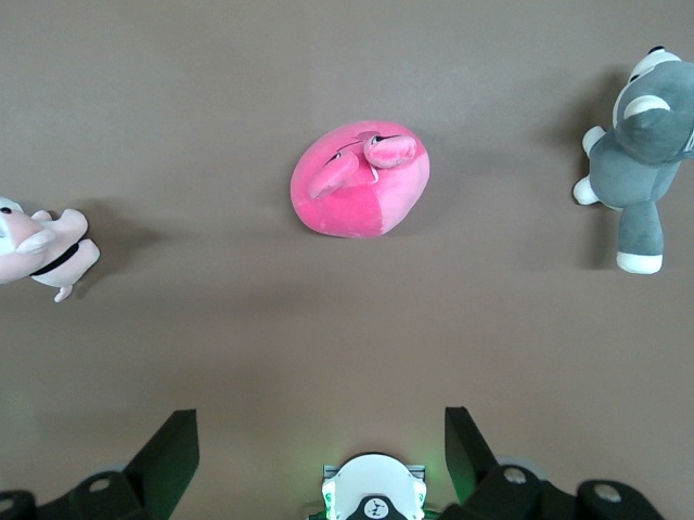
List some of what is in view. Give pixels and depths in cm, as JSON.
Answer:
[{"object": "pink toy", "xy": [363, 184], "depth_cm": 48.9}, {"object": "grey-and-white husky plush", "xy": [640, 152], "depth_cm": 50.5}, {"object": "pale pink-and-white puppy plush", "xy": [33, 247], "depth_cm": 52.6}]

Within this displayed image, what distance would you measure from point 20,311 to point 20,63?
39.0cm

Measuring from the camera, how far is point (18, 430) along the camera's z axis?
75.4 centimetres

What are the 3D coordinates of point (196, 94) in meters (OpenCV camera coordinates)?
(-0.223, -0.244, 0.610)

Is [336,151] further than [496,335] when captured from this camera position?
No

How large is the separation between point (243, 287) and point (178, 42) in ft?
1.22

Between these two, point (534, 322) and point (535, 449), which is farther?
point (535, 449)

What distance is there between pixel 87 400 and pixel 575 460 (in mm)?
877

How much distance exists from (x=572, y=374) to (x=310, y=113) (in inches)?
23.72

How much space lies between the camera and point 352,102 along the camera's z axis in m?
0.61

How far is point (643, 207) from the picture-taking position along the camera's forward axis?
551 mm

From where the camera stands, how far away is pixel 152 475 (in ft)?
0.38

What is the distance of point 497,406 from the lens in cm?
72.2

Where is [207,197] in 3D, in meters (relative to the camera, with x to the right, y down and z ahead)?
(-0.219, -0.099, 0.646)

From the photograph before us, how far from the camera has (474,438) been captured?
0.12m

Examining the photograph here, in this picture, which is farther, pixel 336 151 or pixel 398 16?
pixel 398 16

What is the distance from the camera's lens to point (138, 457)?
11.6 cm

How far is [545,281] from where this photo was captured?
2.188ft
